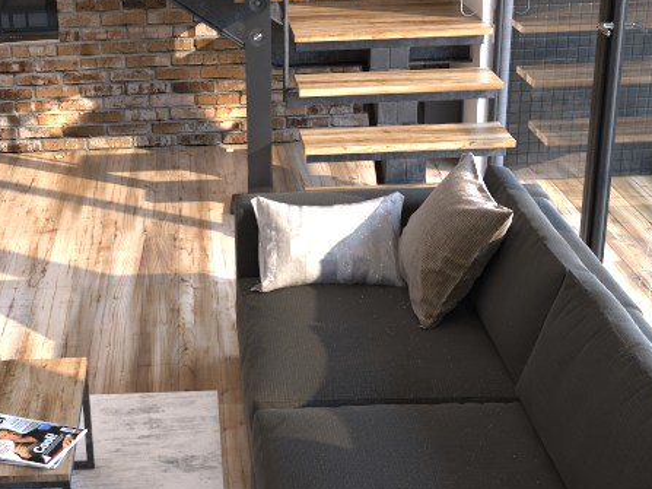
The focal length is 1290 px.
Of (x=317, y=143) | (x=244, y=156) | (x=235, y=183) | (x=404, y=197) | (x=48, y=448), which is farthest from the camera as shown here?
(x=244, y=156)

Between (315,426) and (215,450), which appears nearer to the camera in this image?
(315,426)

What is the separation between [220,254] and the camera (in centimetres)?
536

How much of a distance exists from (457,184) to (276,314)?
65 centimetres

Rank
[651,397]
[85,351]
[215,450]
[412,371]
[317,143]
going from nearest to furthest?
[651,397] → [412,371] → [215,450] → [85,351] → [317,143]

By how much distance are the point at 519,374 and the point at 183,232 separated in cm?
250

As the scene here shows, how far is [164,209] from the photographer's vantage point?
5.92 m

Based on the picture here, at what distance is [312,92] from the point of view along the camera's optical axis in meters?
5.69

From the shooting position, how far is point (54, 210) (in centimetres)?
590

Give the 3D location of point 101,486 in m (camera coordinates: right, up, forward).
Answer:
(-0.63, -0.68, 3.57)

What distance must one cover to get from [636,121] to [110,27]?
10.5ft

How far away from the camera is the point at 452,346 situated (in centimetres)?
362

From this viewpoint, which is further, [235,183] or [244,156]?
[244,156]

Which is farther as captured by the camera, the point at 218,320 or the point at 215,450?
the point at 218,320

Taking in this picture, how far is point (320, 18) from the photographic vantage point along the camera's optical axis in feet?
20.5

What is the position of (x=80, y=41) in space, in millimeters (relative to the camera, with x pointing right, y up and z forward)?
(-1264, 1047, 6656)

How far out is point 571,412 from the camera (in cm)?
293

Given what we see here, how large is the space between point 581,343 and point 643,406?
373 mm

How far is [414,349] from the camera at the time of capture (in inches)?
142

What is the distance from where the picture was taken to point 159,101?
268 inches

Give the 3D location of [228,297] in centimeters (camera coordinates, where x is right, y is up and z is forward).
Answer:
(-37, -20, 492)

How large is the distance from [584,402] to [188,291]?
7.75ft

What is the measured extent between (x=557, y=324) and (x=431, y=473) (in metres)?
0.51
